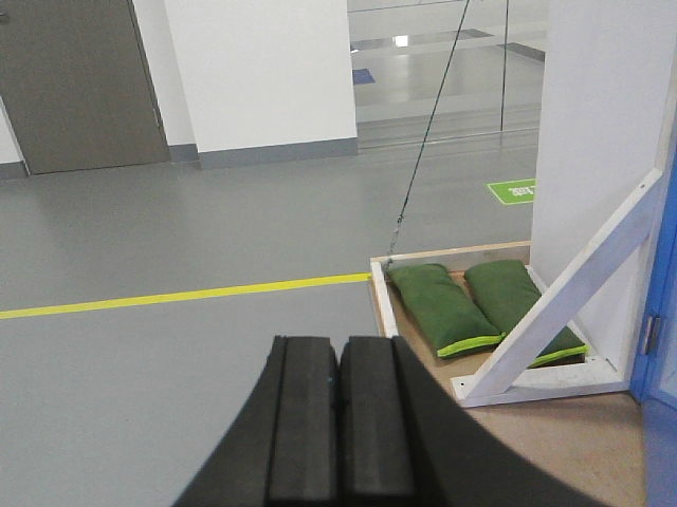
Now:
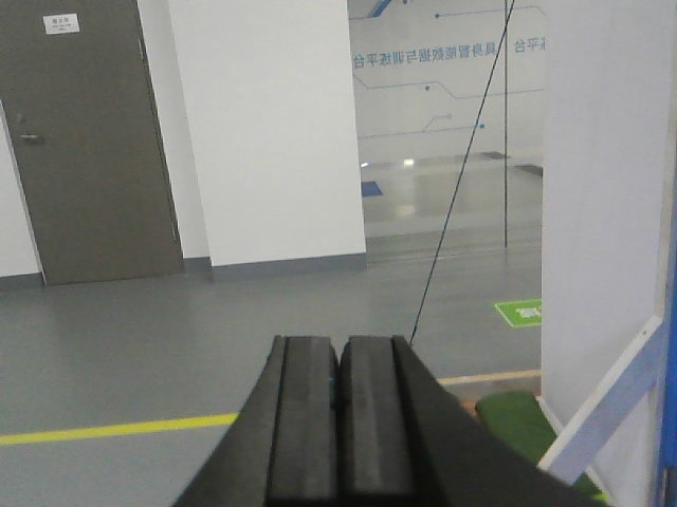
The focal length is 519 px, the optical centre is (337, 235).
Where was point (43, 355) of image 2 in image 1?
[34, 240]
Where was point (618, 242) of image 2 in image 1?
[623, 94]
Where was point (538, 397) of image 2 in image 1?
[527, 265]
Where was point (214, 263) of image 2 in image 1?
[200, 150]
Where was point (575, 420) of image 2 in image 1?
[565, 274]
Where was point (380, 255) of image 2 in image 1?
[372, 140]
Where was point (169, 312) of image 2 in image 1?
[158, 198]
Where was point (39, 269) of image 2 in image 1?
[20, 158]
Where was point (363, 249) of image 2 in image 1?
[354, 134]
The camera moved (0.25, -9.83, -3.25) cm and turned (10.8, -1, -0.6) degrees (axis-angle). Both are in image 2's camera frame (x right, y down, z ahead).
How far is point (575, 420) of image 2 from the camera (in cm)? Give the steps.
Match in image 1: (565, 274)
Lens distortion: small
Corrected for the turn = (565, 274) rotated by (-10.8, 1, 0.6) degrees = (583, 378)
Disparity in y = 378 - 420 = -42 px
Pixels from centre = 378 - 235 = 143 px
Depth = (focal length * move down - pixels from centre * move ahead) / disparity = (519 * (-9.83) - 143 * (-3.25)) / (-42) = (-5101.77 - (-464.75)) / (-42) = -4637.02 / (-42) = 110.4 cm
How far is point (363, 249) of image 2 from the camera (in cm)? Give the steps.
Match in image 1: (354, 134)
Lens distortion: small
Corrected for the turn = (354, 134) rotated by (-10.8, 1, 0.6) degrees = (363, 233)
Disparity in y = 233 - 249 = -16 px
Pixels from centre = 233 - 235 = -2 px
Depth = (focal length * move down - pixels from centre * move ahead) / disparity = (519 * (-9.83) - (-2) * (-3.25)) / (-16) = (-5101.77 - 6.5) / (-16) = -5108.27 / (-16) = 319.3 cm
